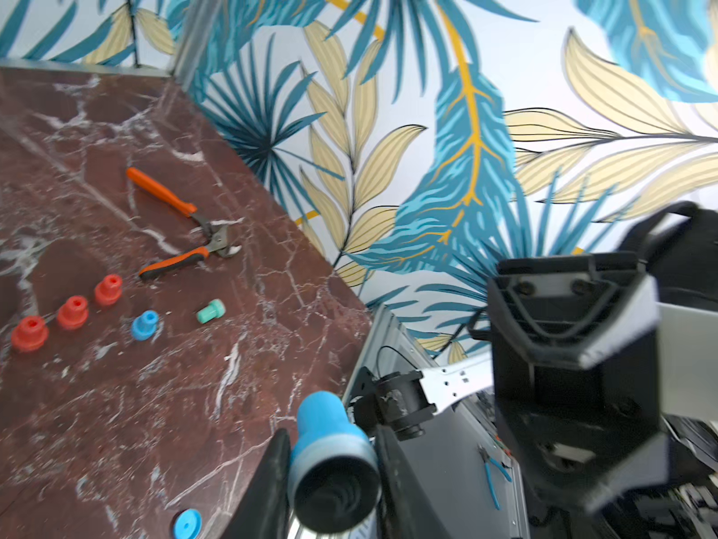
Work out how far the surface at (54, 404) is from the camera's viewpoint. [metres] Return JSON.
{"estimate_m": 0.275}

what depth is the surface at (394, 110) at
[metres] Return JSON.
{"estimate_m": 0.611}

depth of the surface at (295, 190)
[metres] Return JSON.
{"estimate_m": 0.752}

